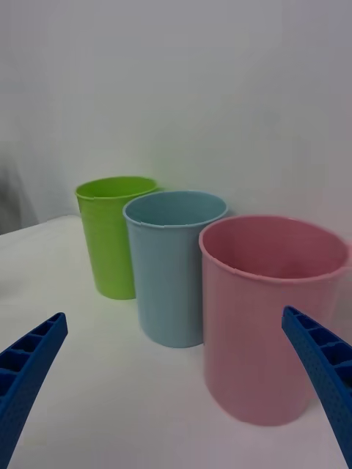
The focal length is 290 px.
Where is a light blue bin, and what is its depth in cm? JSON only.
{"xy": [166, 258], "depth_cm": 40.1}
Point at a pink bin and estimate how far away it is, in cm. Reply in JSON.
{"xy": [247, 275], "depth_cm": 26.6}
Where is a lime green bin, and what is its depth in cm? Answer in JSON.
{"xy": [100, 207], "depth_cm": 50.8}
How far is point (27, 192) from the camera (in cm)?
148.6
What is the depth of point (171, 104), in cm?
52.4
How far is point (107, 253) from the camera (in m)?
0.553
